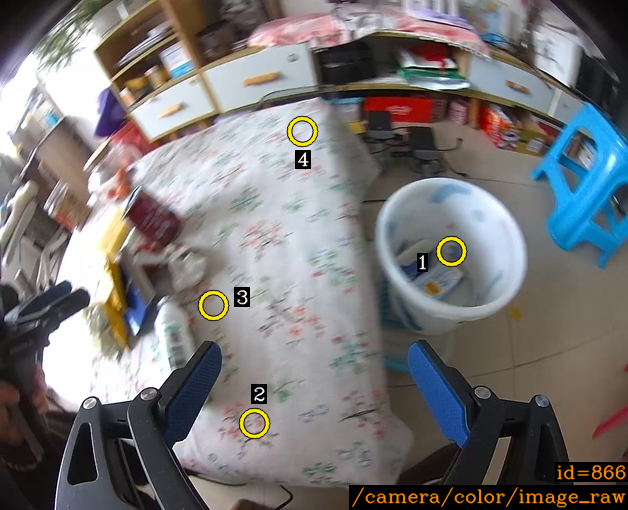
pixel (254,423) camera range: 18.1 centimetres
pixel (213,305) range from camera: 24.1 centimetres
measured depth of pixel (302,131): 34.3 centimetres
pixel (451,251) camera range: 37.8 centimetres
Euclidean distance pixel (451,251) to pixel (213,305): 38.3 centimetres
